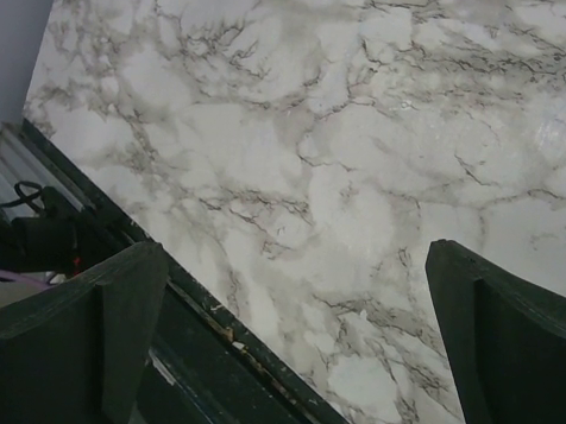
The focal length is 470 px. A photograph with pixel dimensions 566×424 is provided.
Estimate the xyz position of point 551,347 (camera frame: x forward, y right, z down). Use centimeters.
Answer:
(7.1, 4.2, 2.1)

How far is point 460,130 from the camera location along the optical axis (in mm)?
282

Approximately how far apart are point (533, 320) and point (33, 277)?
0.641m

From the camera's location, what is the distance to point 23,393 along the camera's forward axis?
8.1cm

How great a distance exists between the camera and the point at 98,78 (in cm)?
56.5

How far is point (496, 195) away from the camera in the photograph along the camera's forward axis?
267 millimetres

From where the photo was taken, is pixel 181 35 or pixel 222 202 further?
pixel 181 35

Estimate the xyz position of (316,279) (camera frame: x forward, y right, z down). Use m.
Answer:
(0.349, 0.026, 0.050)

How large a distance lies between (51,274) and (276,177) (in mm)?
382

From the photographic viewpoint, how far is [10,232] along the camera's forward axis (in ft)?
1.612

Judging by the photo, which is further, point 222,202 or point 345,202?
point 222,202

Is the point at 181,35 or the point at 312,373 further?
the point at 181,35

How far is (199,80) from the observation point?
445 millimetres

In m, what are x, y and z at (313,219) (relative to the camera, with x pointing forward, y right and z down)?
(0.353, 0.023, 0.005)

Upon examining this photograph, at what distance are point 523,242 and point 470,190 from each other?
0.142 feet

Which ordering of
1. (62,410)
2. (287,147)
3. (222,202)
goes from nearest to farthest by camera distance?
(62,410)
(287,147)
(222,202)

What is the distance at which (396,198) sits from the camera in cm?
30.9

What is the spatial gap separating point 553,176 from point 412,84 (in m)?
0.107

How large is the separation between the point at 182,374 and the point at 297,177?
0.717ft

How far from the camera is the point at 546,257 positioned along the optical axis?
0.818ft

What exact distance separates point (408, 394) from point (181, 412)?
0.231 meters

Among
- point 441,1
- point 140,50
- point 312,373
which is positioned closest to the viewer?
point 441,1

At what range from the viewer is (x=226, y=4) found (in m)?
0.424
